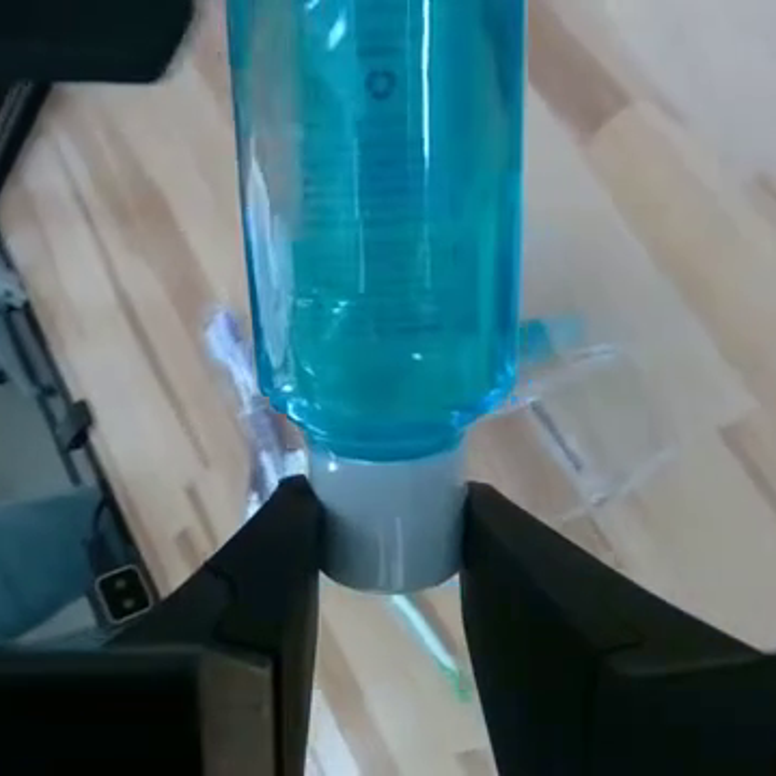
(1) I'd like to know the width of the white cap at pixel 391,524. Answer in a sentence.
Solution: For the white cap at pixel 391,524, the width is 1.9 centimetres.
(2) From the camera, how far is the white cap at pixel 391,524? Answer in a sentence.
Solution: Looking through the camera, the white cap at pixel 391,524 is about 9.1 centimetres away.
